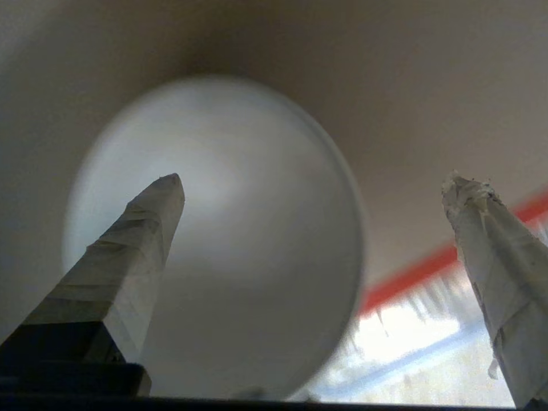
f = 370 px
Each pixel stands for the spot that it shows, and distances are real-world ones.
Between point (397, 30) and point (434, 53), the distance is 2.2 centimetres.
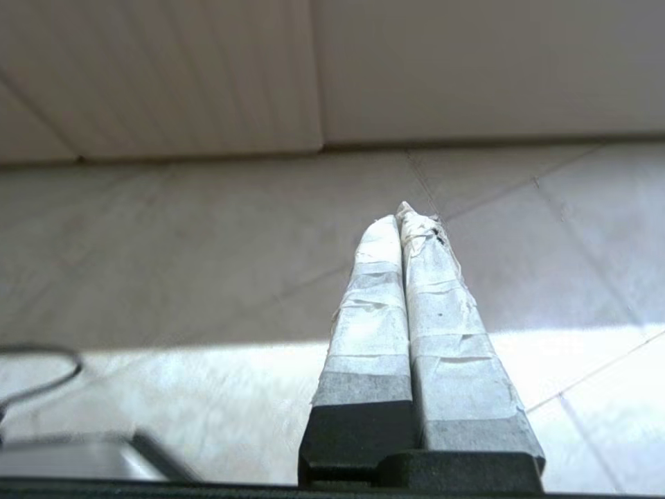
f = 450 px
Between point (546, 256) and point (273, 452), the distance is 56.0 centimetres.
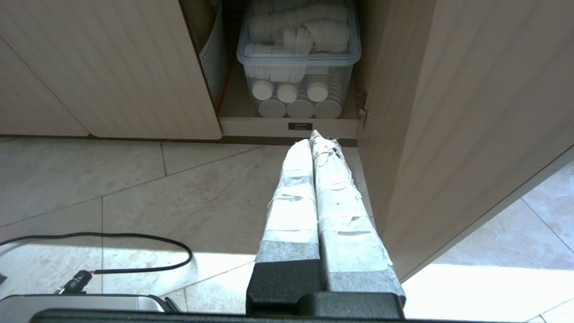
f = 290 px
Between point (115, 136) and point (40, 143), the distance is 29.5 centimetres.
